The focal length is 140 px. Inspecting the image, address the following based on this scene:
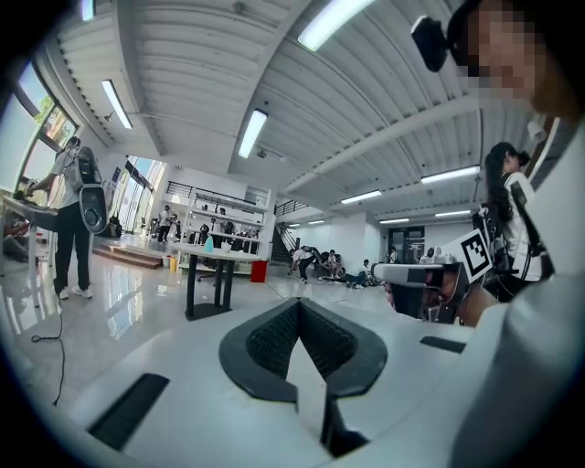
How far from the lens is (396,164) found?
234.3cm

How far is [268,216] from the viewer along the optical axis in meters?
3.824

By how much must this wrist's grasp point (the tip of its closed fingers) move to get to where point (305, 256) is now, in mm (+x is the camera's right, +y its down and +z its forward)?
(296, 642, 3833)

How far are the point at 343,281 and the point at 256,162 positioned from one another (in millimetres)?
4579

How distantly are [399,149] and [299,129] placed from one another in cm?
187.0

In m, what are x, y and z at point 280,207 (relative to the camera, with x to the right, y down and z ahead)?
(-0.817, -1.380, 7.359)

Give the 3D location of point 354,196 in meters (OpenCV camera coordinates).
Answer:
(1.570, -0.948, 3.454)

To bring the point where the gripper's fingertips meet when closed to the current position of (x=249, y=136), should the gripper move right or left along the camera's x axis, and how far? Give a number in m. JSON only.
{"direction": "left", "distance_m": 0.725}

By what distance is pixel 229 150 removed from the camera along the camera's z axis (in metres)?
2.478

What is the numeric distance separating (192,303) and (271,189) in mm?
3694

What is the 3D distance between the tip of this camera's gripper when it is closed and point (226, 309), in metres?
1.558

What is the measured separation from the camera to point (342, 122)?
1745 mm

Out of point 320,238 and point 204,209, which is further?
point 320,238

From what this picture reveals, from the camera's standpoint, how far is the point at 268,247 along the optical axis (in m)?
4.019

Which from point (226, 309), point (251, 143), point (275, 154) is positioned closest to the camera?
point (226, 309)

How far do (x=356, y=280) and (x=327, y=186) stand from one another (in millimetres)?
2996

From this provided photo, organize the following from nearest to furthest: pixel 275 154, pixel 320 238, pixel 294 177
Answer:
1. pixel 275 154
2. pixel 294 177
3. pixel 320 238

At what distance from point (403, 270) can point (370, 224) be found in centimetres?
608.2

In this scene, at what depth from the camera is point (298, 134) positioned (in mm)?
2183

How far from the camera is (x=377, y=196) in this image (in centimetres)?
386.4

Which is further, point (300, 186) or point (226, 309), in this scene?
point (300, 186)

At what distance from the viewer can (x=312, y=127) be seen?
1971 millimetres

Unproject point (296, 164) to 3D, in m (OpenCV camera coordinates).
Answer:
(0.032, -1.605, 3.035)

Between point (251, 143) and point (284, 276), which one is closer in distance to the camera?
point (251, 143)

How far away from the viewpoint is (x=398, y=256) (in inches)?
218.97

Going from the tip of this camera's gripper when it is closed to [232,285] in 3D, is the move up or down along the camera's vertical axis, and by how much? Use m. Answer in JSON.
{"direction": "down", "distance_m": 1.023}

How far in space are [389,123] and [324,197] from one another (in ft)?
11.037
